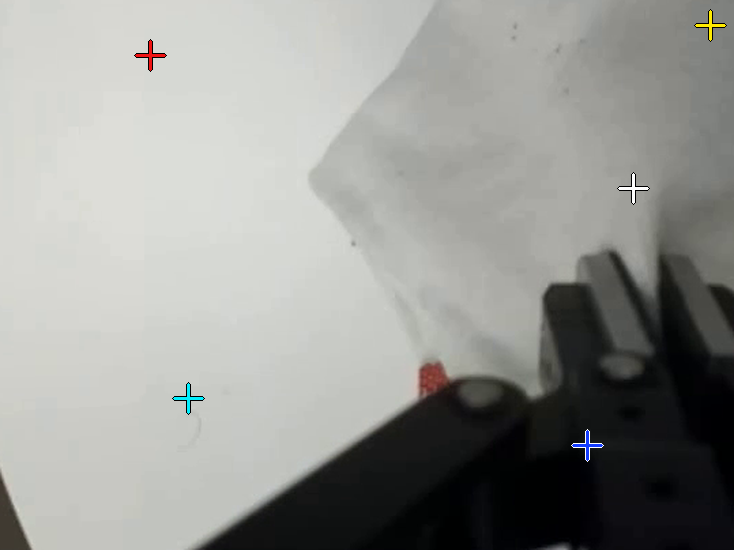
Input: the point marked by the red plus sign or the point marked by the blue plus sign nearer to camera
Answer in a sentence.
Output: Pretty sure it's the point marked by the blue plus sign.
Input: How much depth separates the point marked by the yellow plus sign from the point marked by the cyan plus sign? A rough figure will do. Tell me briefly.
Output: Around 27 centimeters, I think.
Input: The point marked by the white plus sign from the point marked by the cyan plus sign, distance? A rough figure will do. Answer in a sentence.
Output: That's roughly 30 centimeters.
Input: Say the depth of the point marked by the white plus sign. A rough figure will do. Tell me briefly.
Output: 16 centimeters from the camera.
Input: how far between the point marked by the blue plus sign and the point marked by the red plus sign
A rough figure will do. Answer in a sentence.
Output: They're about 30 centimeters apart.
